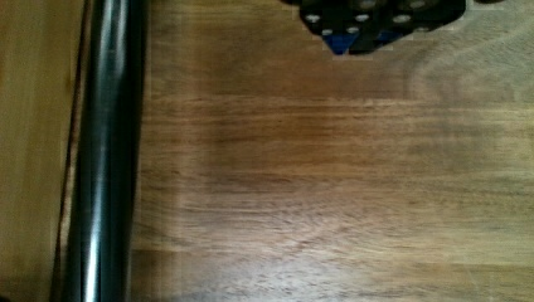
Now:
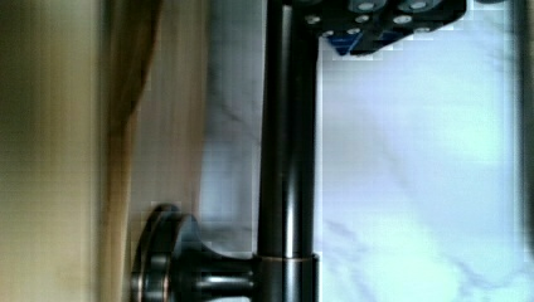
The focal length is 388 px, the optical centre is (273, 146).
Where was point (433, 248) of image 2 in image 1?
out of view
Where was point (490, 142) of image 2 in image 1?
out of view
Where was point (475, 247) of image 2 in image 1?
out of view
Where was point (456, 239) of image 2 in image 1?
out of view
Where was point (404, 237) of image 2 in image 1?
out of view
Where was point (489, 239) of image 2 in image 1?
out of view
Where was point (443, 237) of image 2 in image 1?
out of view
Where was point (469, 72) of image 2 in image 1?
out of view
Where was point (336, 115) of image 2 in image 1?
out of view
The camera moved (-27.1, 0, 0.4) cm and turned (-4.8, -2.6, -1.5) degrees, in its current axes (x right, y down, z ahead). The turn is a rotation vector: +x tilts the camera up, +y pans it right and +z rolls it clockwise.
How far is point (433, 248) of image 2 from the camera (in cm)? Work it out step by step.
Match in image 1: out of view, so can't triangulate
Estimated depth ≈ 21.1 cm
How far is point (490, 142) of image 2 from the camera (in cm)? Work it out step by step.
Match in image 1: out of view, so can't triangulate
Estimated depth ≈ 21.8 cm
